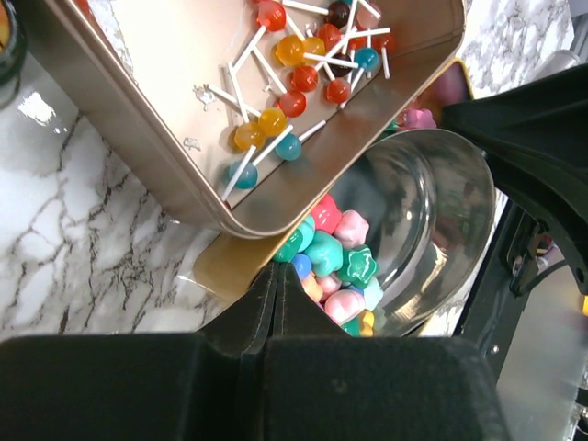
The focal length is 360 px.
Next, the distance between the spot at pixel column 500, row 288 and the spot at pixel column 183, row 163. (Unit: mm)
412 mm
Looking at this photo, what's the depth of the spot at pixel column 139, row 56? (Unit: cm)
14.8 cm
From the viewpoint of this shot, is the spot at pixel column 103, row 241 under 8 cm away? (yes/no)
no
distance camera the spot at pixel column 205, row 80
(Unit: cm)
16.7 cm
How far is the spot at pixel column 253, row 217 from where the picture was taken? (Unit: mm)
161 mm
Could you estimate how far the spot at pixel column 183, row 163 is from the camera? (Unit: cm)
11.0 cm
